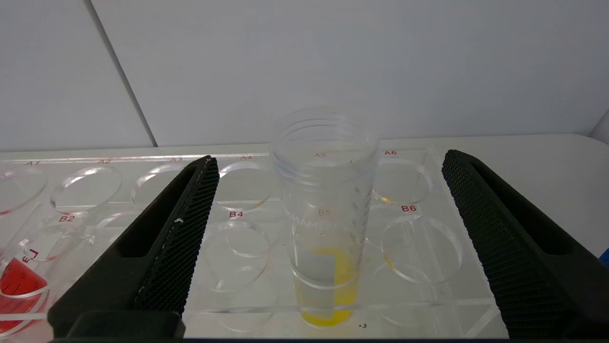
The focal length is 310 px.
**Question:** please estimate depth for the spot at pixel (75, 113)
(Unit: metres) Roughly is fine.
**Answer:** 0.26 metres, roughly.

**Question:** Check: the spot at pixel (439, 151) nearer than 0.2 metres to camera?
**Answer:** no

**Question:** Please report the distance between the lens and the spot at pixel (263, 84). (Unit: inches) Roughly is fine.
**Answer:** It's 10 inches away.

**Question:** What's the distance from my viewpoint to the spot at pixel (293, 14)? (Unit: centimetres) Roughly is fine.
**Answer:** Around 21 centimetres.

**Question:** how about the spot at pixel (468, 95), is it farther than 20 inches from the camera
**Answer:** no

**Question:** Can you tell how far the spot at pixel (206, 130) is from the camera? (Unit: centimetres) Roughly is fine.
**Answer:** Roughly 27 centimetres.

